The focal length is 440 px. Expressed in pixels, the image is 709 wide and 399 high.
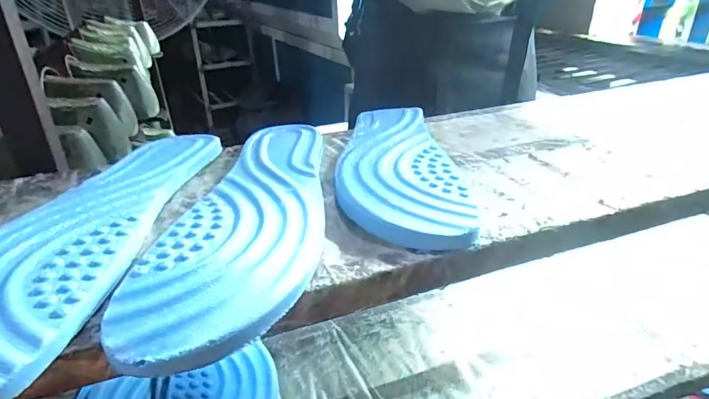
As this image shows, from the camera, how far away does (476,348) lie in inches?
17.27

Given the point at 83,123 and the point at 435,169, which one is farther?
the point at 83,123

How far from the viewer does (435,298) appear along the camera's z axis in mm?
492

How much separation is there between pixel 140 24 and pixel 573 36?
1451 millimetres

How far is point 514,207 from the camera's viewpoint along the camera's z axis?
25.6 cm

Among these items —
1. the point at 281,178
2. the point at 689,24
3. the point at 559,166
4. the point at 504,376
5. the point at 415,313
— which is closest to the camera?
the point at 281,178

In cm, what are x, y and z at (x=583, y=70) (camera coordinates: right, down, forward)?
(79.8, -44.8, 152.3)

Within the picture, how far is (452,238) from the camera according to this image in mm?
220

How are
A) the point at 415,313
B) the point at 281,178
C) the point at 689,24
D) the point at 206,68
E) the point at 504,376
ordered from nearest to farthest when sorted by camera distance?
the point at 281,178, the point at 504,376, the point at 415,313, the point at 689,24, the point at 206,68

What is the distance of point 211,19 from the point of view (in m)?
2.522

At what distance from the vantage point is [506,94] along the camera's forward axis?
2.472 feet

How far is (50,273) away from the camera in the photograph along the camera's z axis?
0.646ft

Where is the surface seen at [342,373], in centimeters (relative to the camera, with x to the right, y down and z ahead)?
(-1.1, 16.4, 41.3)

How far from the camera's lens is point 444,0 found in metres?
0.646

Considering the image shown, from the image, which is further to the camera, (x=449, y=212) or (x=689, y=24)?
(x=689, y=24)

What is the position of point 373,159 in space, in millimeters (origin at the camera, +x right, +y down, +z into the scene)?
(13, -27, 297)

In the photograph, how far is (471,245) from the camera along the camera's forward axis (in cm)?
22.4

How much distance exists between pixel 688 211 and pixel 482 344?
0.235 m

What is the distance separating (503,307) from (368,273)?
0.340 meters

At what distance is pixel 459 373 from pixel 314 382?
0.136 meters

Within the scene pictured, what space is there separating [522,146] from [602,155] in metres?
0.055

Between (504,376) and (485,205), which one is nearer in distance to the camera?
(485,205)

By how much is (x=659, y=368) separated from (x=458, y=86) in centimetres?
48.4
